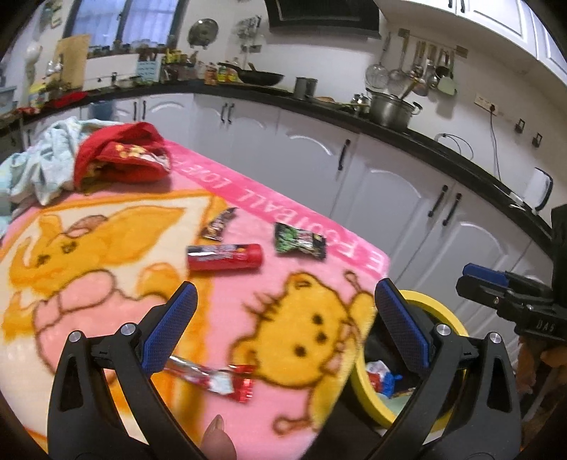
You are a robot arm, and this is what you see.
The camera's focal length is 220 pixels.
- Is the pink blanket at <319, 226> at less than 30 inches from the camera?
A) Yes
B) No
- A
- How much distance separates the camera from the red tube at <225, 257>?
A) 15 inches
B) 9 inches
- B
- Please report the distance between the lens and the red cloth at <121, 157>.
A) 45 inches
B) 12 inches
C) 23 inches
- B
- Say the depth of the red-and-silver wrapper at <216, 380>.
A) 25 inches
B) 9 inches
C) 5 inches
D) 15 inches
- C
- From where this photo was taken, how far away is the green-and-black wrapper at <300, 241>?
A) 4 inches
B) 23 inches
C) 12 inches
D) 7 inches
- C
